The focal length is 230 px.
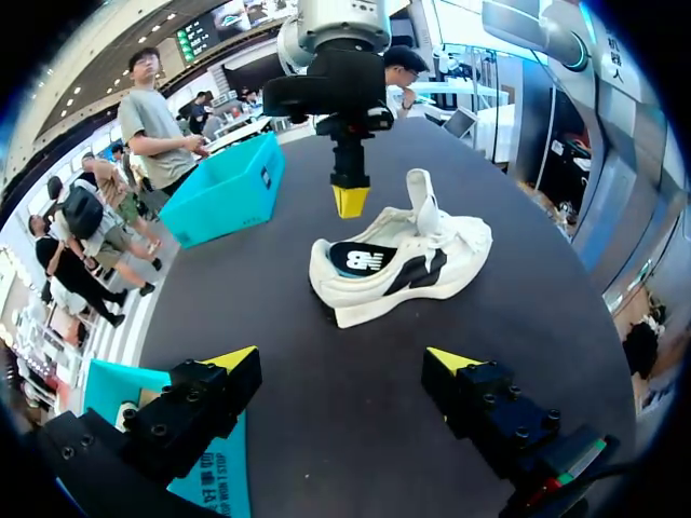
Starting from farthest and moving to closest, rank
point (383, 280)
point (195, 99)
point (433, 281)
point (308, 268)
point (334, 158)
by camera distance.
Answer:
point (195, 99) → point (334, 158) → point (308, 268) → point (433, 281) → point (383, 280)

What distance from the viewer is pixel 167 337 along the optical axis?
0.363 m

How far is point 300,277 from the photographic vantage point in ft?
1.292

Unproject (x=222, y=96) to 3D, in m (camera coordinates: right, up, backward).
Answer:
(-3.055, 4.271, -4.024)

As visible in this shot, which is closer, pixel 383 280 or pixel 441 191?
pixel 383 280

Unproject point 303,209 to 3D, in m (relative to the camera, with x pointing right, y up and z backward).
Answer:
(-0.093, 0.130, -0.529)

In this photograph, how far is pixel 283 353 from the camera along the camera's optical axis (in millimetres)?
306

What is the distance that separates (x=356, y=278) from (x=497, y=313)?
21.4cm

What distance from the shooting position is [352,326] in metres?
0.314

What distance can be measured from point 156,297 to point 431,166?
2.424 meters

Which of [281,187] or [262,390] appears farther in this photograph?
[281,187]

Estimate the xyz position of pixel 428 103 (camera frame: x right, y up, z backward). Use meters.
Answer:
(1.382, 2.630, -2.849)

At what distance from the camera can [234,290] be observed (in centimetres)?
40.7

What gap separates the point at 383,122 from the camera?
6.23 inches

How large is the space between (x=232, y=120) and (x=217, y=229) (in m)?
3.294

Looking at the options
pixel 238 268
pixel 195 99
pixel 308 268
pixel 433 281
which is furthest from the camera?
pixel 195 99

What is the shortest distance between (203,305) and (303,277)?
0.226m

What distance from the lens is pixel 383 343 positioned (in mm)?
288

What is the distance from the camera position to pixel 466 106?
234.0cm

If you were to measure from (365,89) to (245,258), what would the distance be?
0.406 metres

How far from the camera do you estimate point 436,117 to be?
2456 mm

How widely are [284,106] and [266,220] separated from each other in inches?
15.98

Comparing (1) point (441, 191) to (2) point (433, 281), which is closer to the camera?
(2) point (433, 281)
